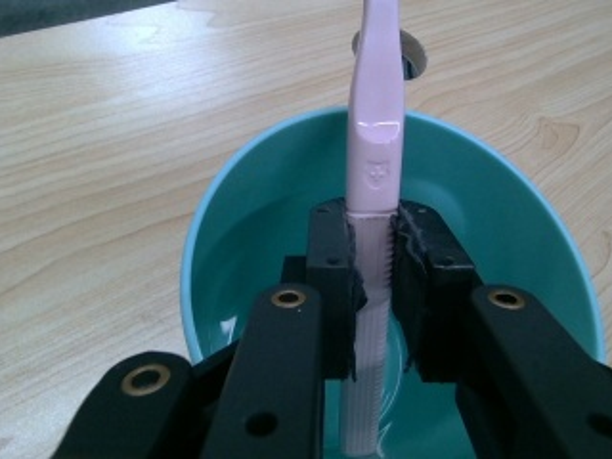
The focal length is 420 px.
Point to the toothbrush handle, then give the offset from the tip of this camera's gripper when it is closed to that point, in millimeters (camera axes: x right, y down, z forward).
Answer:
(373, 144), offset (-2, -25, -26)

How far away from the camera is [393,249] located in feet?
0.315

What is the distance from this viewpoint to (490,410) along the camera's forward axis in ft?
0.224

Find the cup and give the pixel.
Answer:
(240, 259)

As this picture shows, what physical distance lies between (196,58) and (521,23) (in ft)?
0.808

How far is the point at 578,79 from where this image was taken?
289mm

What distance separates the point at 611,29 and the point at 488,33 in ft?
0.402

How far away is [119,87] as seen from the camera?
22.4 cm

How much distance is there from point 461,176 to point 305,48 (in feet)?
0.636

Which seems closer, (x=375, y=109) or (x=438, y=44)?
(x=375, y=109)

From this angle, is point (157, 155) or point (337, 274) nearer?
point (337, 274)

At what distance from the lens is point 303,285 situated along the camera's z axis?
3.01 inches

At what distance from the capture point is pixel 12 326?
16.4 cm

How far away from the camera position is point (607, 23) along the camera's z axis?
0.329 meters

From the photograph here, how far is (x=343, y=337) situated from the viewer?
0.082 metres

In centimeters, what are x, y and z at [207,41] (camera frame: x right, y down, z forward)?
(-5.8, -11.2, 25.0)

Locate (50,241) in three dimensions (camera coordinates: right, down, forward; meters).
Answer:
(-0.108, 0.005, 0.181)

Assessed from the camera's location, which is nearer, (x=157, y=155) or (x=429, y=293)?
(x=429, y=293)

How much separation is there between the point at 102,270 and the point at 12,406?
2.19 inches
